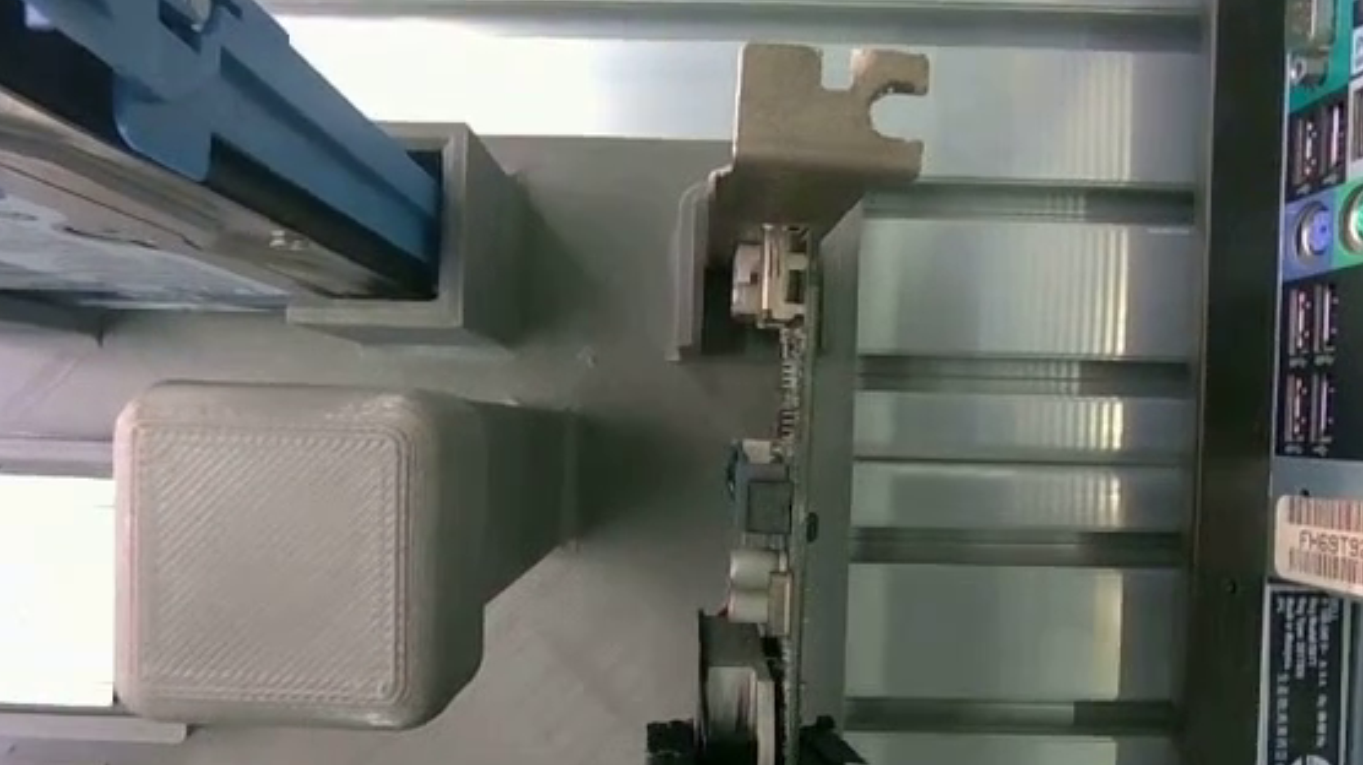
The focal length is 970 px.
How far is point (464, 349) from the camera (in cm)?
21.4
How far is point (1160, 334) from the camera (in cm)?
21.7
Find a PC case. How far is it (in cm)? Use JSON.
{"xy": [1241, 349], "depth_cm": 20.1}
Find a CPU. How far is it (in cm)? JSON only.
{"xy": [28, 597], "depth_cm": 20.2}
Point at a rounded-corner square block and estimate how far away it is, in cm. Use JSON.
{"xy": [285, 557], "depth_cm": 7.6}
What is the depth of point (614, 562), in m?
0.22
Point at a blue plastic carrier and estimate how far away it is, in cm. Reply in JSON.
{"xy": [212, 79], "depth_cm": 9.8}
